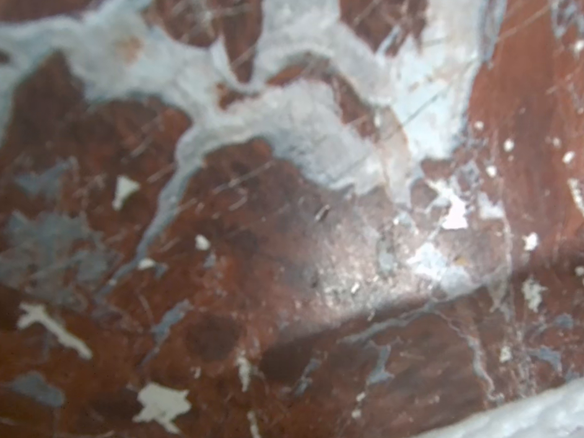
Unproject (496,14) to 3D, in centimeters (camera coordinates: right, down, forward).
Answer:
(3.4, -3.1, 7.1)

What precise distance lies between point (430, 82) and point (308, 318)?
4.5cm

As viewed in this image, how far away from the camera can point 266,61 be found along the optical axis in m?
0.07

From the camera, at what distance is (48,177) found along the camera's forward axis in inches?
2.57

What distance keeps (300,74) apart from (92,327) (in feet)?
0.17

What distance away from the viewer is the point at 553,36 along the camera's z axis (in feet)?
0.24

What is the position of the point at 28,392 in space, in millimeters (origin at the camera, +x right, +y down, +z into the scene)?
(-45, 28, 73)

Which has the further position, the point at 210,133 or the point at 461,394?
the point at 461,394

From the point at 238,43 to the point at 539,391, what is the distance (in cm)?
10.1

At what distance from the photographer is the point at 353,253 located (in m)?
0.08

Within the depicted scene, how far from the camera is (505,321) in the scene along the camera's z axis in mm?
89

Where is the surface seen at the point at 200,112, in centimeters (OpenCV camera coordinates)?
(-1.3, -1.5, 6.7)

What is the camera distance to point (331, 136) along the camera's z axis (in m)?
0.07

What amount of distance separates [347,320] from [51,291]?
0.05 metres

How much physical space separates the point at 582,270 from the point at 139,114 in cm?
9.6

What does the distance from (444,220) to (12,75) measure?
0.07m

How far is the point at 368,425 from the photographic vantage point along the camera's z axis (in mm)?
90

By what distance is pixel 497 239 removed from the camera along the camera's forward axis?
83mm

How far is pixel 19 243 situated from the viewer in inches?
2.63

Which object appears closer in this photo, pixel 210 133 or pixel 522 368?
pixel 210 133
